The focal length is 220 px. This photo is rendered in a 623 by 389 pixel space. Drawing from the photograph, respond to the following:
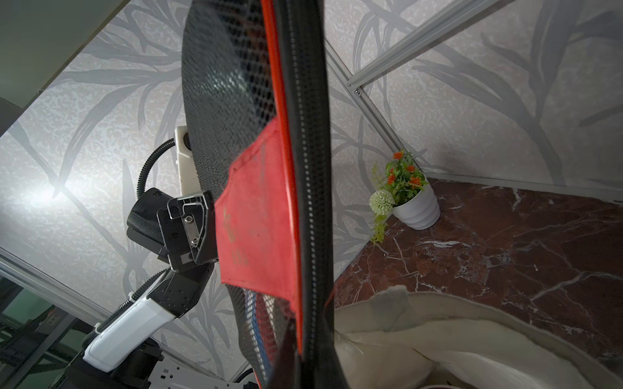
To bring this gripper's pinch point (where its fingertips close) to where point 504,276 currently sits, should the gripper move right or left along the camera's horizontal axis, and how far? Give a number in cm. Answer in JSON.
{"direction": "right", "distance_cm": 37.3}

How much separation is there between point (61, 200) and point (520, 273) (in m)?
1.09

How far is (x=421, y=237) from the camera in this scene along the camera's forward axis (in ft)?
1.97

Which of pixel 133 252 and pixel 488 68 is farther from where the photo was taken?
pixel 133 252

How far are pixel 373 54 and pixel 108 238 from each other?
89.2cm

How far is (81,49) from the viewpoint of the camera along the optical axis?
1.821 ft

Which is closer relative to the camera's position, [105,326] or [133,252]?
[105,326]

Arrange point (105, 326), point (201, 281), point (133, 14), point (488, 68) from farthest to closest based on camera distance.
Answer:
point (133, 14)
point (488, 68)
point (105, 326)
point (201, 281)

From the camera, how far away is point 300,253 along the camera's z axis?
71mm

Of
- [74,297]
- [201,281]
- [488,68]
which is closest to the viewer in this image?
[201,281]

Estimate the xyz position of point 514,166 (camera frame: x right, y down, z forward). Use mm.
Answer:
(489, -64, 506)

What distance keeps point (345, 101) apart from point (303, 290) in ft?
2.47

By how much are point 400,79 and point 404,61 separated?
5.3cm

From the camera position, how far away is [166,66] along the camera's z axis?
606 mm

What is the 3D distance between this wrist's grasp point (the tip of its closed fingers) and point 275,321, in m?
0.01

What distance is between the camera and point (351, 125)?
755mm

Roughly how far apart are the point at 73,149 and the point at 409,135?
0.97m

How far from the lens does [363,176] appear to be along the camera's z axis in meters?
0.80

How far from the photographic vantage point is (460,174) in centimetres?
66.6

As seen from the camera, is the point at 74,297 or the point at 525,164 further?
the point at 74,297

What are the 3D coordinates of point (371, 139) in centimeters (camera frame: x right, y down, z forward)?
(24.0, -18.6, 78.1)

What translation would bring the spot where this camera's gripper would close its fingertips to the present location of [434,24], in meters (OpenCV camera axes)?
(0.231, -0.335, 0.293)

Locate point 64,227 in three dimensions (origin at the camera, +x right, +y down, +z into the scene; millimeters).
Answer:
(-677, 83, 616)

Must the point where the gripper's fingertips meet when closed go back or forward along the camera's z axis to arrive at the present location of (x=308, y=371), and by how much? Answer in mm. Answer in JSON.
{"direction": "back", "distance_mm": 29}

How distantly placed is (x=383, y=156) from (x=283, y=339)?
80.7cm

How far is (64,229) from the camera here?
2.022 ft

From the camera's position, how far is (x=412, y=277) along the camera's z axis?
54.3 centimetres
